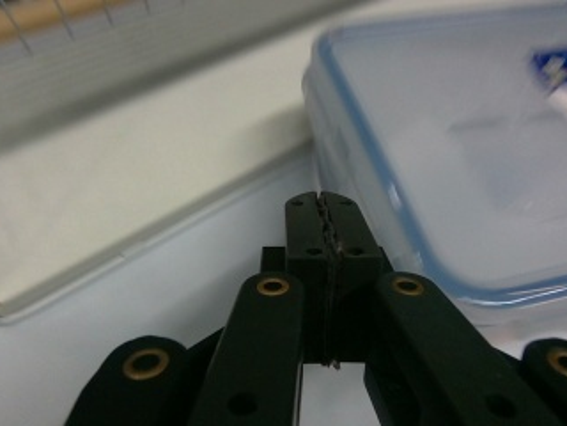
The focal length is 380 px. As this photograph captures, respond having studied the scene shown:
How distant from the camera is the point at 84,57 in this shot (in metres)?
0.221

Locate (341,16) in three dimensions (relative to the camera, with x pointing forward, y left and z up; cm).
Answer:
(25.0, -3.8, 12.8)

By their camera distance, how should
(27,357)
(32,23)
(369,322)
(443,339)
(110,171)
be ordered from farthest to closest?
(32,23) > (110,171) > (27,357) > (369,322) > (443,339)

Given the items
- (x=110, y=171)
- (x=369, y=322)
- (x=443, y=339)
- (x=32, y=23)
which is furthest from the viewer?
(x=32, y=23)

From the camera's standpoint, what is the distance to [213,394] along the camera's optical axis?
50 millimetres

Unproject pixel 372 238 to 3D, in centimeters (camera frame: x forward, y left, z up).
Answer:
(8.7, -2.0, -0.6)

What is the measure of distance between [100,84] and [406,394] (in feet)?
0.697

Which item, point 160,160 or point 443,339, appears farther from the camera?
point 160,160

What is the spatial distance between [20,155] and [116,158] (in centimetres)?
4.6

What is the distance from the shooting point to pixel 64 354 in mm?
141

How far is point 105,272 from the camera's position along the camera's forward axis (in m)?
0.158

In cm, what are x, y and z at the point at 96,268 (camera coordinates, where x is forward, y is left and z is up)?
(15.7, 7.7, -2.3)

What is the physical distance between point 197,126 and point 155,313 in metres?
0.093

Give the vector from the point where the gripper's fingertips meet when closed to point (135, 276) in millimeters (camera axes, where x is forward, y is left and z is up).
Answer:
(47, 72, -20)

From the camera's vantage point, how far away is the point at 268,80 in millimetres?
213

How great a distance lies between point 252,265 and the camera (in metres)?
0.163

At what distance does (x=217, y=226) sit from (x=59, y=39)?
0.544 ft

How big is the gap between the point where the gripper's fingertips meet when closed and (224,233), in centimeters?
7.0

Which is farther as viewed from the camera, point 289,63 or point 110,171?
point 289,63

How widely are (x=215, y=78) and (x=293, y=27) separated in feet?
0.225

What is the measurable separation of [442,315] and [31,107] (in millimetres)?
219

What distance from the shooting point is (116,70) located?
21.5cm

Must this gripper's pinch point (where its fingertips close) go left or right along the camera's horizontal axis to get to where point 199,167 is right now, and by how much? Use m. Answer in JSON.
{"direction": "left", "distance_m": 0.049}

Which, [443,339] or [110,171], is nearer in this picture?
[443,339]

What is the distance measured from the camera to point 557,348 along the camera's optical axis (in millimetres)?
60

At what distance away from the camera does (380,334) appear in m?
0.076

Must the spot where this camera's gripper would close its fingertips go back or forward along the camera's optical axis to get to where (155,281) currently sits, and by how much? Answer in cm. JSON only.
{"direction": "forward", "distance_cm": 4.6}
